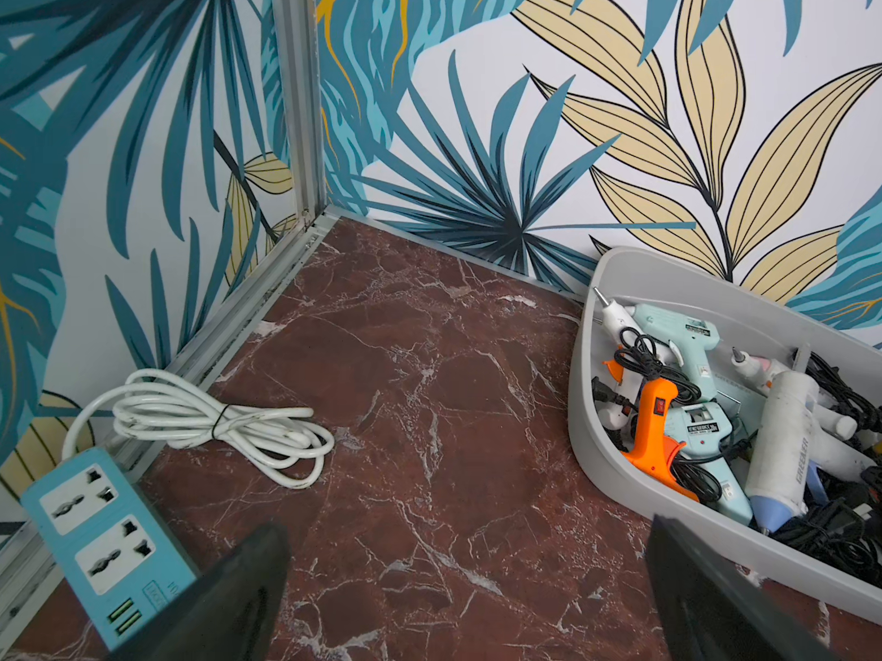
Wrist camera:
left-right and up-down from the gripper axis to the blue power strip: Left by 226 millimetres / down by 163 millimetres
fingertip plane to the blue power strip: 93 millimetres
